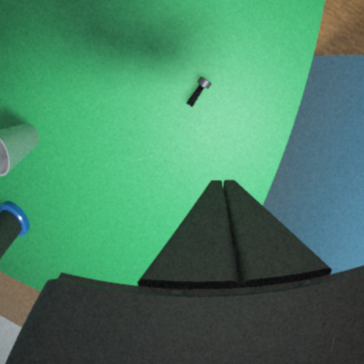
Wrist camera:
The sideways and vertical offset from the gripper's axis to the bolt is 1.6 centimetres to the left and 3.0 centimetres up.
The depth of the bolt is 28.9 centimetres.
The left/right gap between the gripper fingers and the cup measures 28.5 centimetres to the left.
